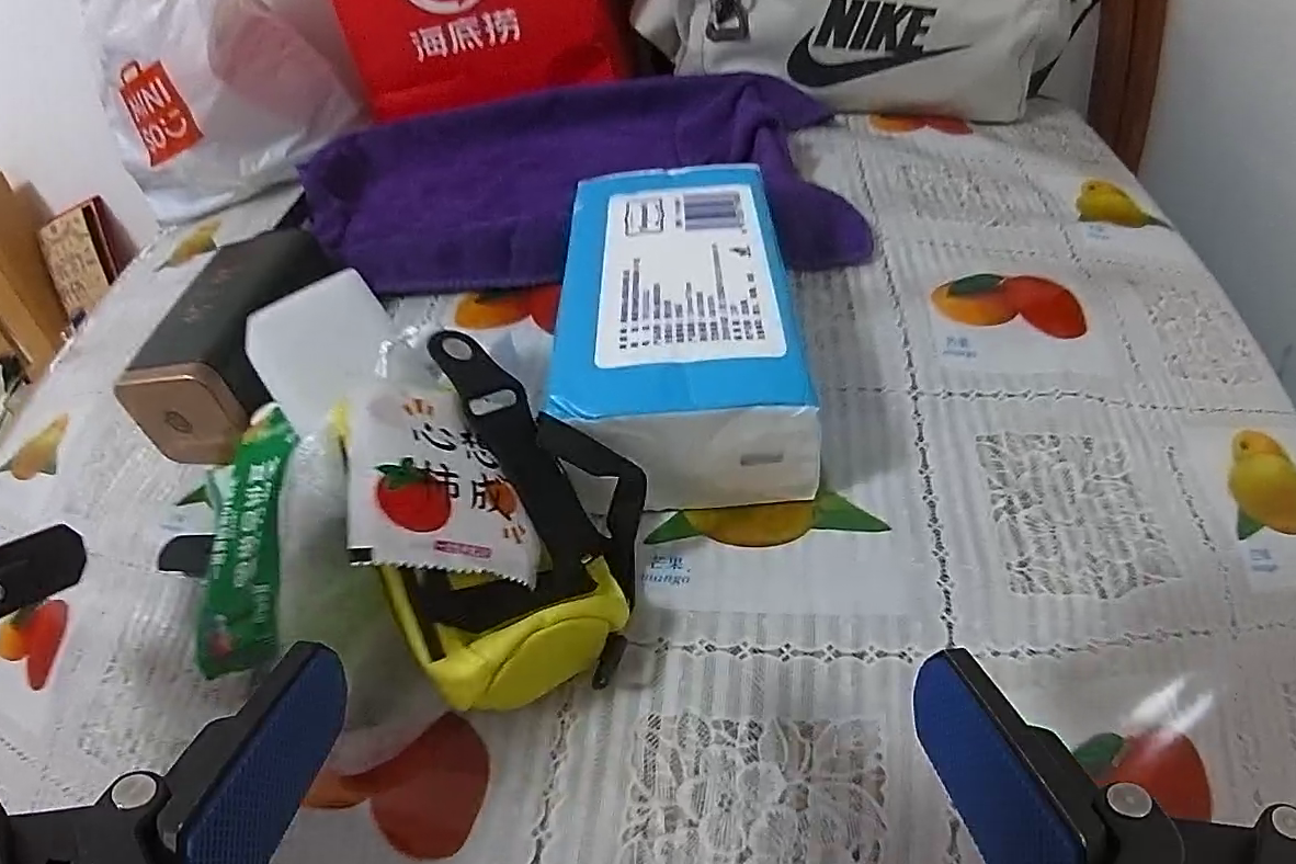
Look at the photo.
[request] Where would the purple towel @ 441,203 land, top or bottom, once the image is given a quarter-turn counterclockwise?
[reply] bottom
[request] To put the purple towel @ 441,203 at the image centre by turning the camera, should the camera turn right or left?
[reply] left
[request] In photo terms, if a rope tied to the white Nike bag @ 929,10 is pulled rightwards, does the white Nike bag @ 929,10 move away from the centre or toward the centre?
[reply] away from the centre
